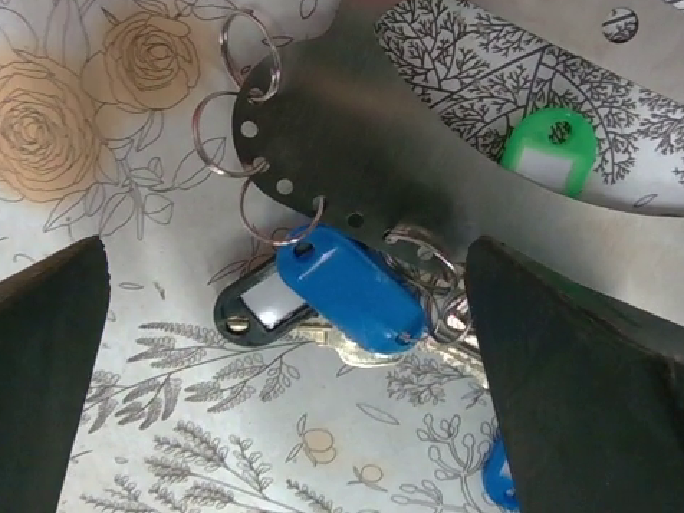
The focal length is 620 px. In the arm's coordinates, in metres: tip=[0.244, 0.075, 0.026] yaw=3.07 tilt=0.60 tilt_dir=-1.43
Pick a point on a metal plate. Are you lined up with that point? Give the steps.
Metal plate: at (365, 150)
Spot straight below the gripper: (295, 226)
Gap right in the picture ≈ 0.018 m
Gap up in the picture ≈ 0.020 m
Picture right, in the arm's axes = (cos(yaw), sin(yaw)) = (cos(3.07), sin(3.07)) = (-0.997, 0.072)
Picture up, in the arm's axes = (-sin(yaw), cos(yaw)) = (-0.072, -0.997)
Move = gap right × picture right + gap up × picture up = 0.018 × (-0.997, 0.072) + 0.020 × (-0.072, -0.997) = (-0.019, -0.019) m
Goal = tip + move = (0.244, 0.075) + (-0.019, -0.019) = (0.225, 0.056) m
Distance to move = √((-0.019)² + (-0.019)²) = 0.027 m
Lined up (within 0.02 m)? 0.027 ≥ 0.02, so no
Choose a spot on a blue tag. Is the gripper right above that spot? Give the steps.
Blue tag: at (348, 286)
Spot straight below the gripper: (295, 226)
Gap right in the picture ≈ 0.014 m
Gap up in the picture ≈ -0.017 m
Picture right, in the arm's axes = (cos(yaw), sin(yaw)) = (cos(3.07), sin(3.07)) = (-0.997, 0.072)
Picture up, in the arm's axes = (-sin(yaw), cos(yaw)) = (-0.072, -0.997)
Move = gap right × picture right + gap up × picture up = 0.014 × (-0.997, 0.072) + (-0.017) × (-0.072, -0.997) = (-0.013, 0.018) m
Goal = tip + move = (0.244, 0.075) + (-0.013, 0.018) = (0.231, 0.093) m
Distance to move = √((-0.013)² + 0.018²) = 0.022 m
Lined up (within 0.02 m)? 0.022 ≥ 0.02, so no
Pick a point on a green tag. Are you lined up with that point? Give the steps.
Green tag: at (551, 142)
Spot straight below the gripper: (295, 226)
Gap right in the picture ≈ 0.064 m
Gap up in the picture ≈ 0.023 m
Picture right, in the arm's axes = (cos(yaw), sin(yaw)) = (cos(3.07), sin(3.07)) = (-0.997, 0.072)
Picture up, in the arm's axes = (-sin(yaw), cos(yaw)) = (-0.072, -0.997)
Move = gap right × picture right + gap up × picture up = 0.064 × (-0.997, 0.072) + 0.023 × (-0.072, -0.997) = (-0.065, -0.018) m
Goal = tip + move = (0.244, 0.075) + (-0.065, -0.018) = (0.179, 0.057) m
Distance to move = √((-0.065)² + (-0.018)²) = 0.067 m
Lined up (within 0.02 m)? 0.067 ≥ 0.02, so no
